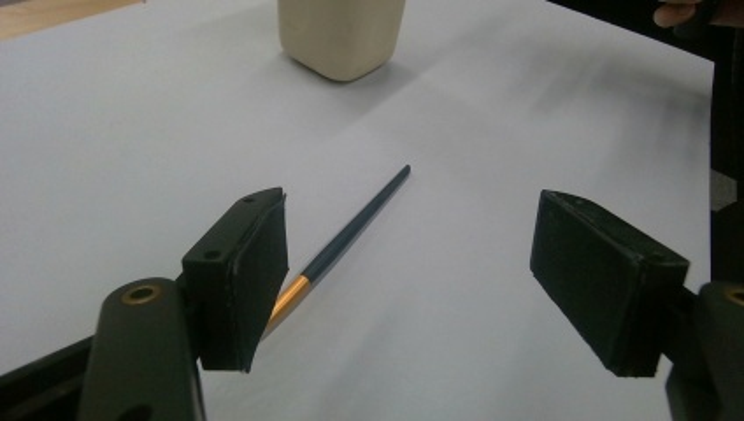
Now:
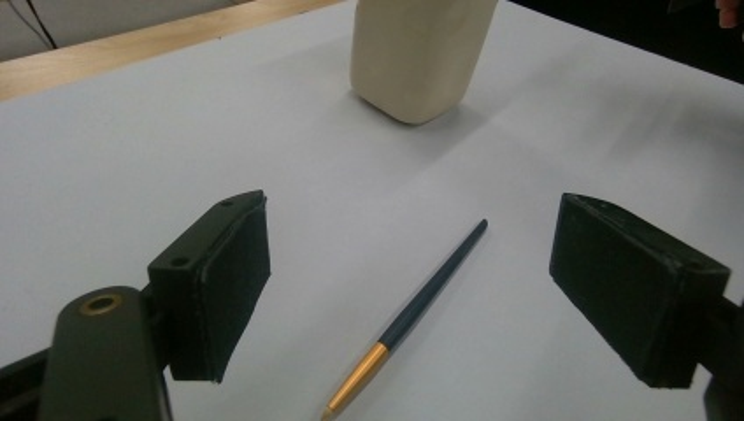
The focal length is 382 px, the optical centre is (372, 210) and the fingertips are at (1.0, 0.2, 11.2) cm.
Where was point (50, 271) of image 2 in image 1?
out of view
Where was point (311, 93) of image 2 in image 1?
[241, 56]
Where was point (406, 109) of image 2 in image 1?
[335, 67]
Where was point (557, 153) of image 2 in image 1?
[483, 106]
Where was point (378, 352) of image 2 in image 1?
[300, 283]
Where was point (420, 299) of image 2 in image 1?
[341, 237]
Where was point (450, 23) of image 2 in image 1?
out of view
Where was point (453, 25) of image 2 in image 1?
out of view
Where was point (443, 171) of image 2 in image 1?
[371, 123]
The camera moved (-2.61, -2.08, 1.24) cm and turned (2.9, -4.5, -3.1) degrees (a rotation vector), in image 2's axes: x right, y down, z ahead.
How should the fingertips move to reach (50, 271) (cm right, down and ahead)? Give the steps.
In image 1: out of view, so can't triangulate
Depth ≈ 18.5 cm
Right of the camera ≈ -15.8 cm
Down from the camera ≈ 3.0 cm
Offset = (right, down, depth) - fingertips = (-15.8, 3.0, 18.5) - (1.0, 0.2, 11.2) = (-16.8, 2.8, 7.3) cm
If I closed now, would that point be between the fingertips? no
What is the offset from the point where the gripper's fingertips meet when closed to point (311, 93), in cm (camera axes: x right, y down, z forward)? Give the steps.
In image 1: (241, 56)
Lens distortion: small
Without the rotation = (241, 56) rotated by (-2.9, 4.5, 3.1) degrees = (283, 75)
Parallax in x = 283 - 311 = -28 px
Pixels from centre = 283 - 372 = -89 px
Depth = (focal length · move right - pixels from centre · move ahead) / parallax = (382 · (-2.61) - (-89) · 1.24) / (-28) = (-997.02 - (-110.36)) / (-28) = -886.66 / (-28) = 31.7 cm
Right of the camera = (x - centre x) · depth / focal length = (311 - 372) · 31.7 / 382 = -5.1 cm
Down from the camera = (y - centre y) · depth / focal length = (93 - 210) · 31.7 / 382 = -9.7 cm
Offset = (right, down, depth) - fingertips = (-5.1, -9.7, 31.7) - (1.0, 0.2, 11.2) = (-6.1, -9.9, 20.5) cm
If I closed now, would that point be between the fingertips? no
